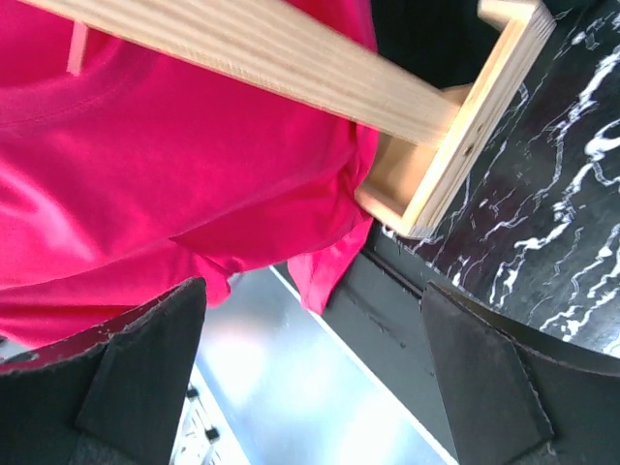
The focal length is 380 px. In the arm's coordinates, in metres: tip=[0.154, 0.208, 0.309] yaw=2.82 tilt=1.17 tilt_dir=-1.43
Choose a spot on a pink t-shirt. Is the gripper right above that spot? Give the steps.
Pink t-shirt: at (174, 174)
Spot straight below the gripper: (541, 277)
Error right in the image ≈ -0.129 m
Error up in the image ≈ 0.071 m
Image right, in the arm's axes = (cos(yaw), sin(yaw)) = (cos(2.82), sin(2.82)) = (-0.949, 0.316)
Image up, in the arm's axes = (-sin(yaw), cos(yaw)) = (-0.316, -0.949)
Move = error right * image right + error up * image up = -0.129 * (-0.949, 0.316) + 0.071 * (-0.316, -0.949) = (0.100, -0.108) m
Goal = tip + move = (0.154, 0.208) + (0.100, -0.108) = (0.254, 0.100) m
Distance to move = sqrt(0.100^2 + (-0.108)^2) = 0.147 m
Lined up (within 0.02 m)? 0.147 >= 0.02, so no
